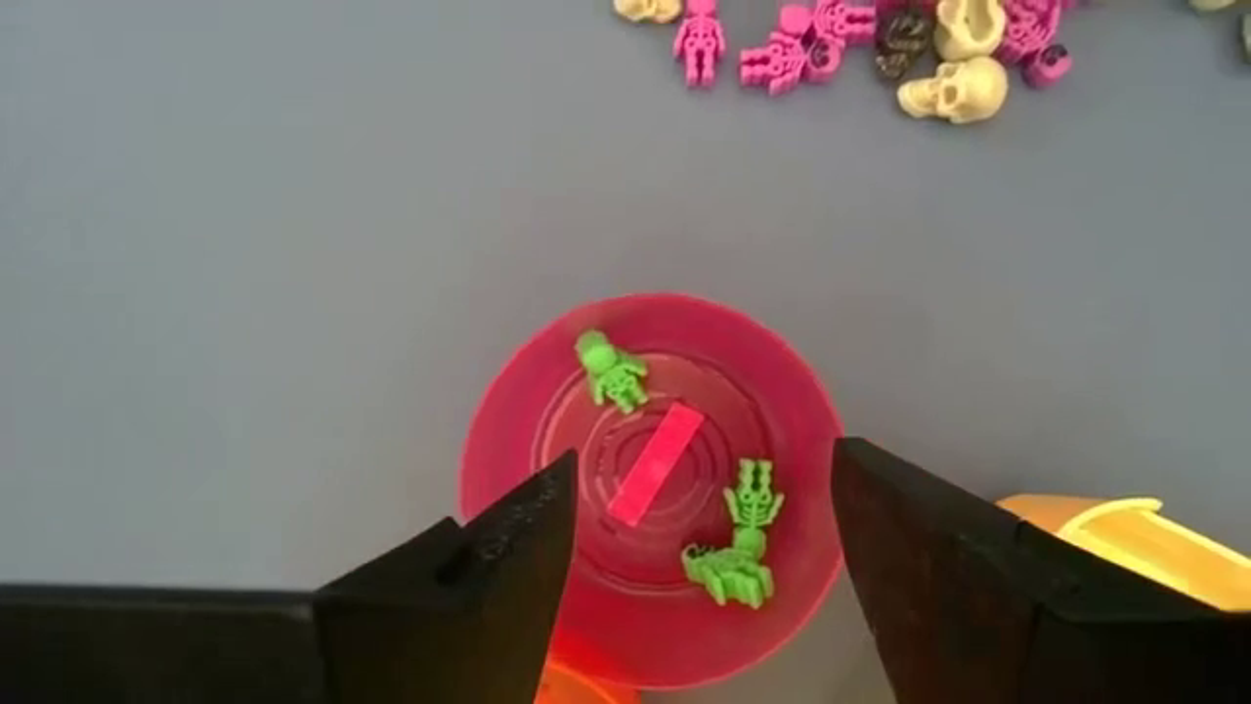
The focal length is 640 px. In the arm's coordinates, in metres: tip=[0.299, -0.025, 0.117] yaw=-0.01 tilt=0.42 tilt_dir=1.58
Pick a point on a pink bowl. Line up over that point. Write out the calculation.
Pink bowl: pixel (655, 487)
Spot straight below the gripper: (663, 434)
Gap right in the picture ≈ -0.003 m
Gap up in the picture ≈ -0.020 m
Picture right, in the arm's axes = (cos(yaw), sin(yaw)) = (cos(-0.01), sin(-0.01)) = (1.000, -0.010)
Picture up, in the arm's axes = (-sin(yaw), cos(yaw)) = (0.010, 1.000)
Move = gap right * picture right + gap up * picture up = -0.003 * (1.000, -0.010) + (-0.020) * (0.010, 1.000) = (-0.003, -0.020) m
New position = tip + move = (0.299, -0.025) + (-0.003, -0.020) = (0.296, -0.045) m
Length of the move = sqrt((-0.003)^2 + (-0.020)^2) = 0.02022 m
Lined up to begin with (within 0.02 m)? 0.02022 >= 0.02, so no
